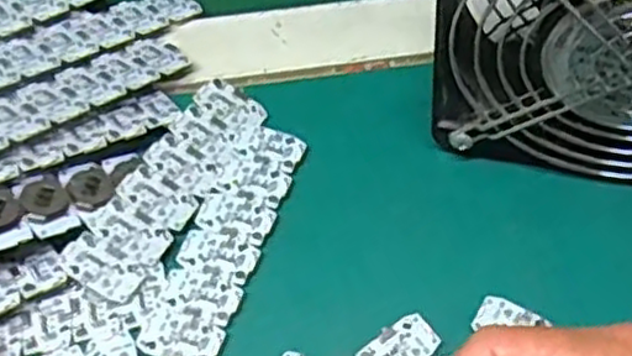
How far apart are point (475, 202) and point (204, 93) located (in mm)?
127

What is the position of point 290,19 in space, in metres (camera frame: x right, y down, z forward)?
(-0.012, -0.076, 0.402)

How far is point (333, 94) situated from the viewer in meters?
0.377

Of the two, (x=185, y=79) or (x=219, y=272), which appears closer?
(x=219, y=272)

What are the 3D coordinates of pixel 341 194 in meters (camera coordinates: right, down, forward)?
(0.011, 0.007, 0.345)

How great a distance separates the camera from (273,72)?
38.7 centimetres

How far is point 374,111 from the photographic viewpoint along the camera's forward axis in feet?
1.205

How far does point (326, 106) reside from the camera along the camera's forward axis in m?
0.372

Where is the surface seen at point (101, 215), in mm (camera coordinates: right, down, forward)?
(-83, 15, 334)

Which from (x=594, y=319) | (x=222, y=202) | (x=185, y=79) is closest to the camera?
(x=594, y=319)

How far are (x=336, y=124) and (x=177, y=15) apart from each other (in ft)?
0.332

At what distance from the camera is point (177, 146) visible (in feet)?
1.161

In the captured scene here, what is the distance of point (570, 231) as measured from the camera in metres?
0.331

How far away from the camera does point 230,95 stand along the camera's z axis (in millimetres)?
370

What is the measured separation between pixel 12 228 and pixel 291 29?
15.5 centimetres

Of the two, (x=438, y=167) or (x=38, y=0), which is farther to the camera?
(x=38, y=0)

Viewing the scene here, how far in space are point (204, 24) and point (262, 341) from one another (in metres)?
0.165

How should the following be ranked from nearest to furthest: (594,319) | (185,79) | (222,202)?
1. (594,319)
2. (222,202)
3. (185,79)

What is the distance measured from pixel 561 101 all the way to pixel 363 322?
11.2 cm

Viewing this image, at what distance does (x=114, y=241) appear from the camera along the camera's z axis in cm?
33.0

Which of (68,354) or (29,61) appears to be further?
(29,61)

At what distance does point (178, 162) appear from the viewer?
13.82 inches

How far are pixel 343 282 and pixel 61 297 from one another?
10.8cm
